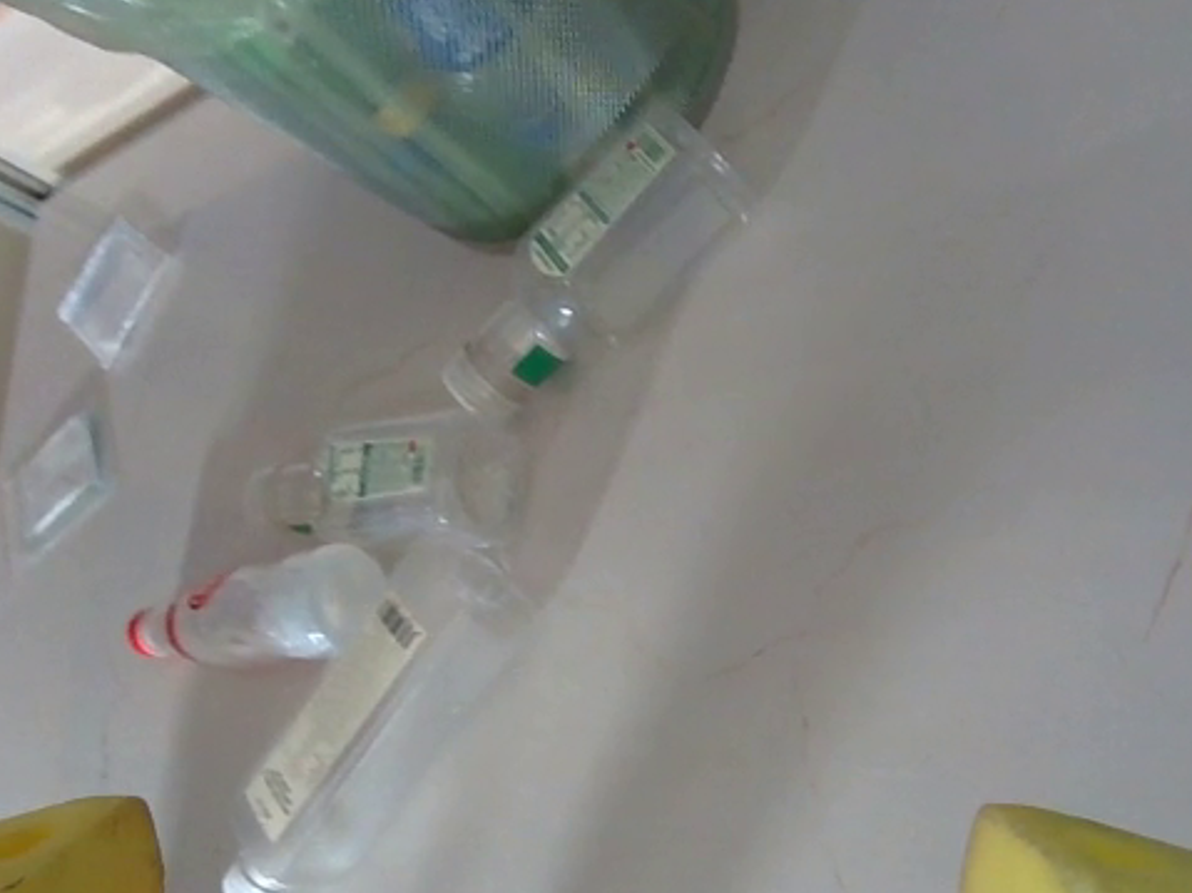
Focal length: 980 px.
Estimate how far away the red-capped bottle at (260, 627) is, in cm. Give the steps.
Real size ≈ 5.0 cm
Edges: (245, 569), (270, 663)
Size in pixels = √((270 - 245)² + (663 - 569)²) = 97 px
Depth = focal length × real size / size in pixels = 980 × 5.0 / 97 = 50.5 cm
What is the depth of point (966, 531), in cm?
36.5
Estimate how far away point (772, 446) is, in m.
0.418
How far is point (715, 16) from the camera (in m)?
0.466
